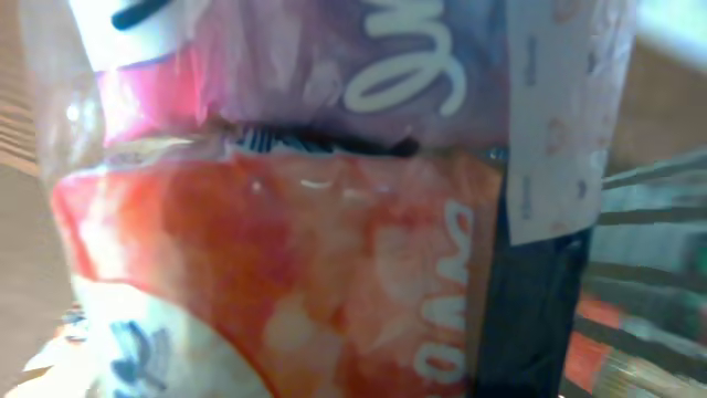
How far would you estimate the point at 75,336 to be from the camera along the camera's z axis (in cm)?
27.5

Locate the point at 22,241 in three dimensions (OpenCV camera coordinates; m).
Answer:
(-0.264, 0.033, 0.281)

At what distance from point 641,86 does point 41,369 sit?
580 mm

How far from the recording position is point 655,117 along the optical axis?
13.70 inches

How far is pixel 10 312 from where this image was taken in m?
0.276

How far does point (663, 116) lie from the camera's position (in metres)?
0.349

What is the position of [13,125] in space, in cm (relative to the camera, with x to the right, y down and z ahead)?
(-27.5, -5.9, 28.6)

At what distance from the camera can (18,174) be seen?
28.4 centimetres

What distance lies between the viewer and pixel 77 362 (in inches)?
10.39

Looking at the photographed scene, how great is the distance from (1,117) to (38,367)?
0.199m

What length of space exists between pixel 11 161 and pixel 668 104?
0.592 meters

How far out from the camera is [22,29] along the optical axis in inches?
11.43

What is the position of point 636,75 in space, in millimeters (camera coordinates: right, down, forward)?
(276, -121, 349)

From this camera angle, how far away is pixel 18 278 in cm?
27.9

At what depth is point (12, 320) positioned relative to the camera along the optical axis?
0.906 feet
